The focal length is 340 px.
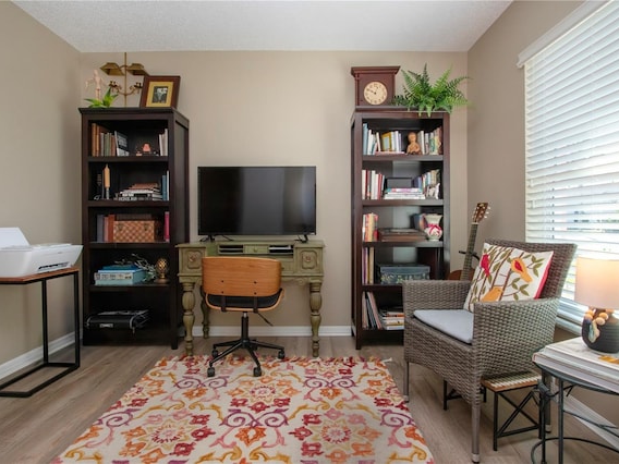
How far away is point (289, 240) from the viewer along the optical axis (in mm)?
3003

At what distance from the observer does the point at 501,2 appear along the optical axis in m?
2.42

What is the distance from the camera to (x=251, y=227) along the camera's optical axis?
2959 mm

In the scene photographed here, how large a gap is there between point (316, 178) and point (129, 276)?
5.95ft

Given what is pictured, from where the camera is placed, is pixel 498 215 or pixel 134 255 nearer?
pixel 498 215

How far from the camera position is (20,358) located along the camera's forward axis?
8.02ft

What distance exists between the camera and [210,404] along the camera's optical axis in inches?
75.2

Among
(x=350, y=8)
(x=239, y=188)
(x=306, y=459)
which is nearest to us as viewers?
(x=306, y=459)

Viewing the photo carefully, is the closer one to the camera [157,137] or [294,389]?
[294,389]

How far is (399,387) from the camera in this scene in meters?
2.10

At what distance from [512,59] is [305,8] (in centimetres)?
154

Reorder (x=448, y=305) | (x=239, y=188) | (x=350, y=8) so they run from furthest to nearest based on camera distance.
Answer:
(x=239, y=188) → (x=350, y=8) → (x=448, y=305)

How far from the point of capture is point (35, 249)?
82.7 inches

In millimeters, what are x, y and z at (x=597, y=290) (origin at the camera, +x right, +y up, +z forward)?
(1073, -217, 1250)

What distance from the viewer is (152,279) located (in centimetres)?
296

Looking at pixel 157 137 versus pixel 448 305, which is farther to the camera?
pixel 157 137

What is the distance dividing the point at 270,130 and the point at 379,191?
3.77 ft

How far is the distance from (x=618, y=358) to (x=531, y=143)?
1489 millimetres

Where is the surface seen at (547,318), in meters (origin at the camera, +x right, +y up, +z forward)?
(1.11, -0.40, 1.56)

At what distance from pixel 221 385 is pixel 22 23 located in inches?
117

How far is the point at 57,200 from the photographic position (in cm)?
282

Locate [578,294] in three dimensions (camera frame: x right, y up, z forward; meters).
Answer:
(1.05, -0.25, 1.32)

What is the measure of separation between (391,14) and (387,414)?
2.74 metres
